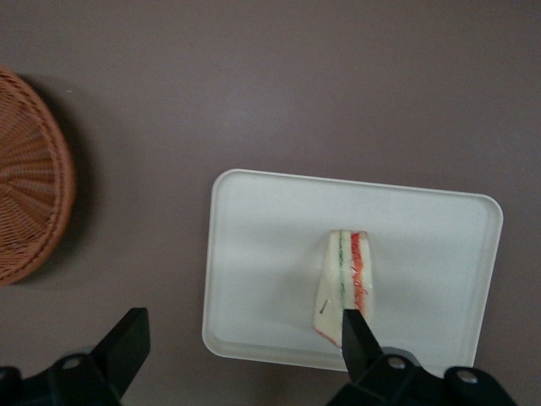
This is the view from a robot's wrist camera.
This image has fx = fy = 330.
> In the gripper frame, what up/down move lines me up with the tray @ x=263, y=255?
The gripper's vertical error to the tray @ x=263, y=255, expressed in its own frame, is 2.3 in down.
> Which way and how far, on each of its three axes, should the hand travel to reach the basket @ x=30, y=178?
Shift 12.2 in to the left, 1.8 in up and 11.2 in forward.
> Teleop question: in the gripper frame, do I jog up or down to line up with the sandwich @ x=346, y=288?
To aim directly at the sandwich @ x=346, y=288, the end effector must shift, in its own frame, down.
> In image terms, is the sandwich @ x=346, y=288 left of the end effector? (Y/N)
N.
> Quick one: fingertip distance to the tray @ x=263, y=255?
I'd put it at 11.2 in.
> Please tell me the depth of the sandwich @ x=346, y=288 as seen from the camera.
Somewhere near 15.6 in.
